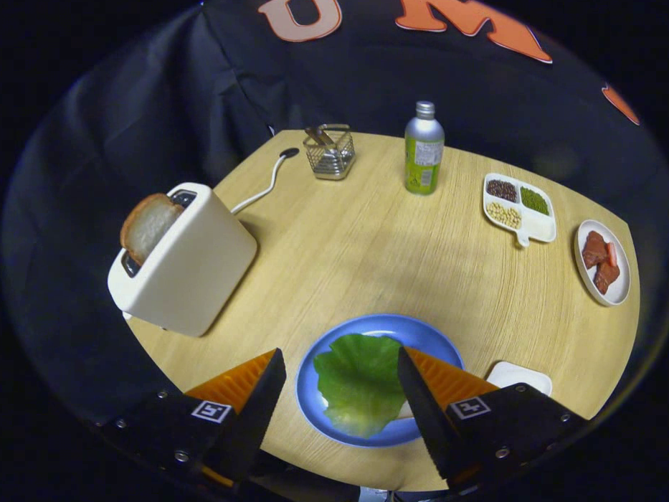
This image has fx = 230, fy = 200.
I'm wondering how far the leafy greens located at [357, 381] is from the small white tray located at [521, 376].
Approximately 23.1 centimetres
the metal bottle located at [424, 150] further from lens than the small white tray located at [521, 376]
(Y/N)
Y
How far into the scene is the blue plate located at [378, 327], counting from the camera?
Approximately 27.7 centimetres
